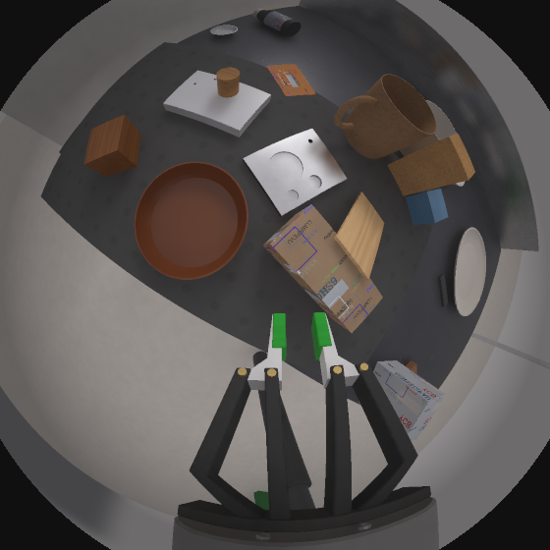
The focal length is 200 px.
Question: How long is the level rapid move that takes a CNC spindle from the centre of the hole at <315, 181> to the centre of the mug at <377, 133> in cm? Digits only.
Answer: 14.1

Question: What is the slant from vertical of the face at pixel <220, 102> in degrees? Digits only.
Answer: 89

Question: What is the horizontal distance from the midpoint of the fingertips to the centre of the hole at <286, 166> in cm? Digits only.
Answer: 15.5

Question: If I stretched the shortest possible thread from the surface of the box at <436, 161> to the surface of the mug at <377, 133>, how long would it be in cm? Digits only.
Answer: 1.1

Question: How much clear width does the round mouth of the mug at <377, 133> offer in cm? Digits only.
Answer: 9.2

